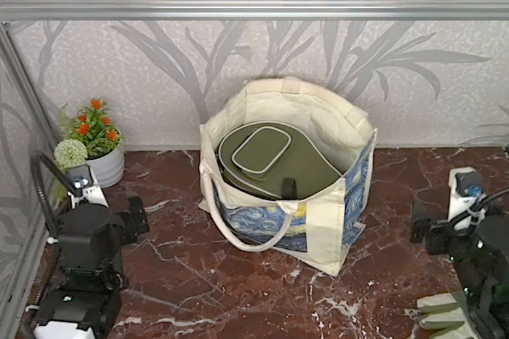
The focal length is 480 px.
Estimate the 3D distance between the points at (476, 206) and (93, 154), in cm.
80.2
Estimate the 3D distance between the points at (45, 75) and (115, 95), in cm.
15.6
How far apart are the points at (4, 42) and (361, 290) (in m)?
0.90
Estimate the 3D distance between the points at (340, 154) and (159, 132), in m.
0.50
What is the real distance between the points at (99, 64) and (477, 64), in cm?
85.6
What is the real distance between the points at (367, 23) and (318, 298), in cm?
58.5
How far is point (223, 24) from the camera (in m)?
1.01
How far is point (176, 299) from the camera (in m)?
0.97
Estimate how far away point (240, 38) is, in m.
1.04
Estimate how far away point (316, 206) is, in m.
0.88
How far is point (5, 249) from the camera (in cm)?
104.9
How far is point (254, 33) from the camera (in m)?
1.03
